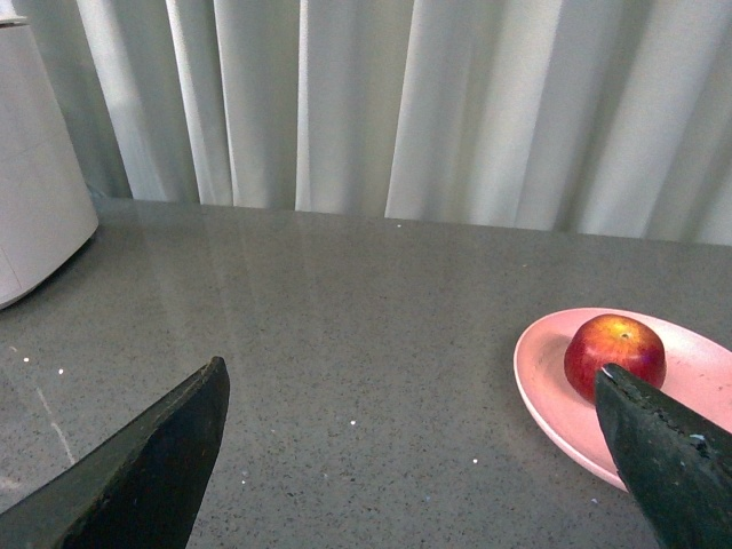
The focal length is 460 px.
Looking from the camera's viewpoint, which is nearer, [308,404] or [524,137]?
[308,404]

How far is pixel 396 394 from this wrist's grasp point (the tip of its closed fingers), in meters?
0.325

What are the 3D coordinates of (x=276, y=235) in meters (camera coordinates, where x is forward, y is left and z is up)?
(0.694, 0.135, 0.070)

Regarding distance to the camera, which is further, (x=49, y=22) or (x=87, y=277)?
(x=49, y=22)

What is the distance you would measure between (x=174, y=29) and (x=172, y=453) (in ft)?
2.238

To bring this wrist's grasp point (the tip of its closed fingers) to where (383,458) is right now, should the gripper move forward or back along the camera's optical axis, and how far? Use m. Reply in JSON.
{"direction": "forward", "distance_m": 0.256}

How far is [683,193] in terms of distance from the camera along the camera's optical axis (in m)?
0.649

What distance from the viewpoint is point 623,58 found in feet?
1.892

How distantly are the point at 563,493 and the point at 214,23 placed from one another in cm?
67.6

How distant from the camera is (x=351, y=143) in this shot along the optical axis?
68.4 cm

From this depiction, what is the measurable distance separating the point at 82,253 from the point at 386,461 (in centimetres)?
54.1

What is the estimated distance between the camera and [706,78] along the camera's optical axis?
0.555 meters

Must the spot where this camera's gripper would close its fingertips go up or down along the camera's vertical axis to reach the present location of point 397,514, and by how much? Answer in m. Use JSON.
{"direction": "down", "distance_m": 0.142}

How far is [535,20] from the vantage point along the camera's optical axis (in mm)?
554

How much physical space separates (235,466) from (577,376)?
29.4 cm

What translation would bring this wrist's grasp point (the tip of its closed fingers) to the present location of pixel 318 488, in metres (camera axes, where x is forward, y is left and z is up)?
(0.233, 0.043, -0.132)

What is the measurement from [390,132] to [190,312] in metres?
0.383

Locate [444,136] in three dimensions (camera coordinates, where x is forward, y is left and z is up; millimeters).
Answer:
(660, -115, 209)

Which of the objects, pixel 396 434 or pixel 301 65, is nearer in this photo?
pixel 396 434

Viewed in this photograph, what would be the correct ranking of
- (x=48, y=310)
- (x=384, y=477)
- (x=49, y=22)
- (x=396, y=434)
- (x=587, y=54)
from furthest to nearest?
(x=49, y=22) → (x=587, y=54) → (x=48, y=310) → (x=396, y=434) → (x=384, y=477)

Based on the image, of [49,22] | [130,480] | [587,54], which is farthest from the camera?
[49,22]

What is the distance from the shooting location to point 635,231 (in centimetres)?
68.4

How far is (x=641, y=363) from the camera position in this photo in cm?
36.2

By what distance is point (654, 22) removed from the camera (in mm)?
539

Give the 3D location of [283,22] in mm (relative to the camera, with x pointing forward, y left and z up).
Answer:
(618, 112, 353)

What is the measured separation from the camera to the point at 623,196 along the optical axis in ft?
2.150

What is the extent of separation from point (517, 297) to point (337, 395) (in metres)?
0.261
